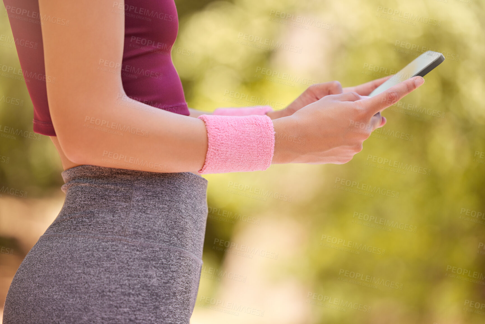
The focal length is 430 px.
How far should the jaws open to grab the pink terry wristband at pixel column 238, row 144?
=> 66 mm
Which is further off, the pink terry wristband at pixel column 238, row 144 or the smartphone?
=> The smartphone
